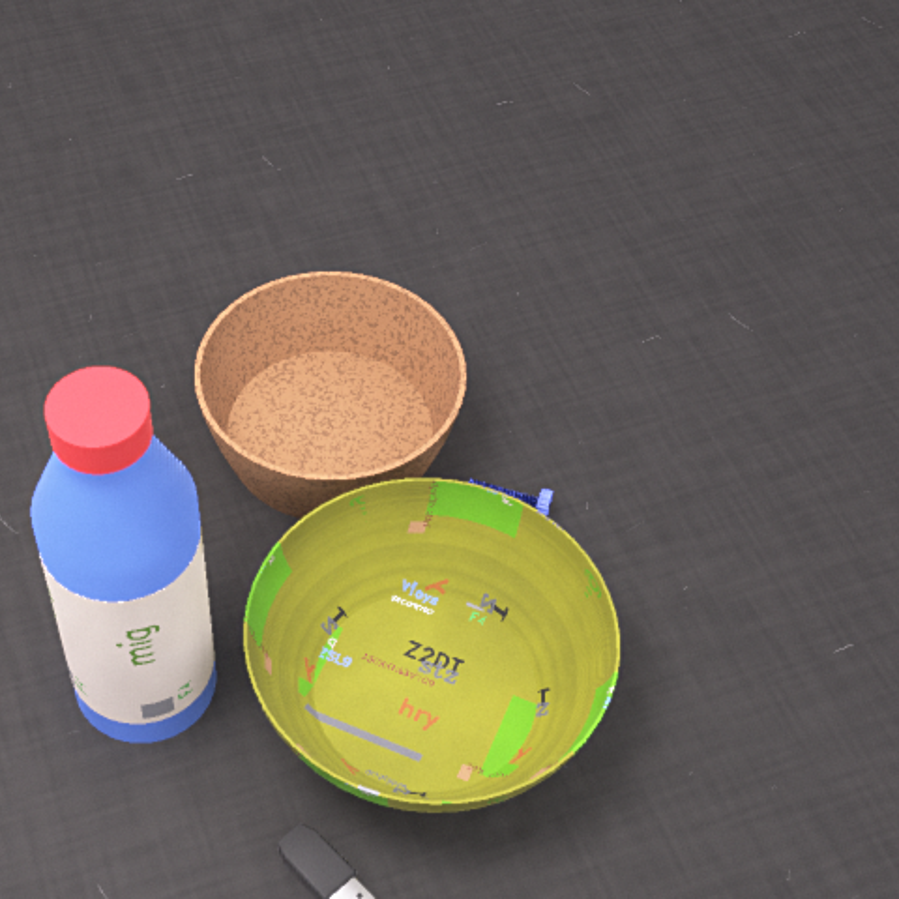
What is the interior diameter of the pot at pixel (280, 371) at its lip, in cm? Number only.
10
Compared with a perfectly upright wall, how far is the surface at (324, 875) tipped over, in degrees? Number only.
90
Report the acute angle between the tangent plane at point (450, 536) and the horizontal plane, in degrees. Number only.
59
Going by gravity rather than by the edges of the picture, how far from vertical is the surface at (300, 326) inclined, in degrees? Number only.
16
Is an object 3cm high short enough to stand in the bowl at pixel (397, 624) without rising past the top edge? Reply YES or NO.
YES
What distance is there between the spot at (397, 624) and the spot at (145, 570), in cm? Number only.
14
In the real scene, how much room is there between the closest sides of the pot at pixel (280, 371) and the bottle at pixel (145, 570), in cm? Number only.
5
